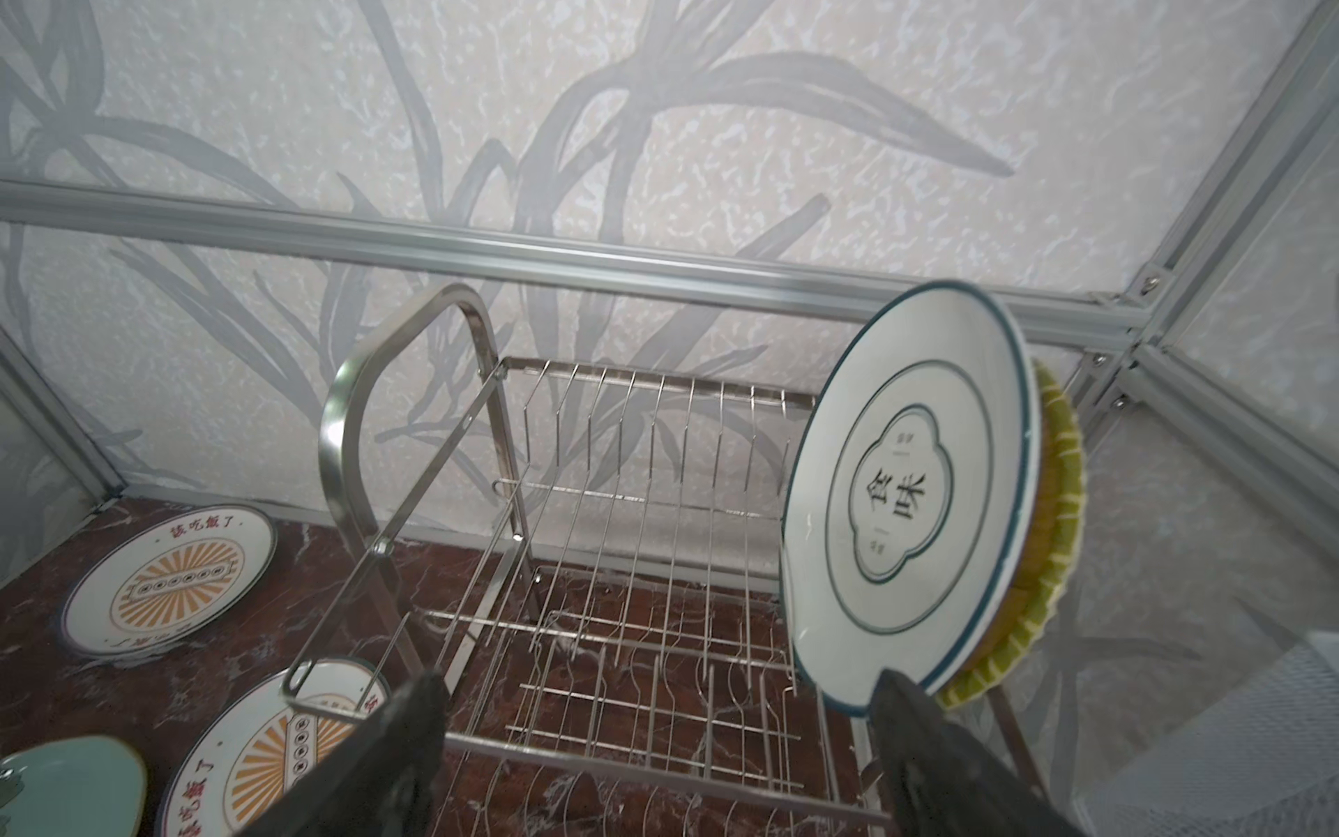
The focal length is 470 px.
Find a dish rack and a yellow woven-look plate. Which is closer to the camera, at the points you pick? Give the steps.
Dish rack: at (607, 646), depth ≈ 55.2 cm
Yellow woven-look plate: at (1053, 542), depth ≈ 16.9 cm
Compare the depths: 16.9 < 55.2
Closer to the camera: yellow woven-look plate
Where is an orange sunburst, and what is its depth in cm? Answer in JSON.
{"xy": [192, 573], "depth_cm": 57.9}
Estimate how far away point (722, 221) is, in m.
0.407
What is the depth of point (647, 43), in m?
0.344
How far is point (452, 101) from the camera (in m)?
0.381
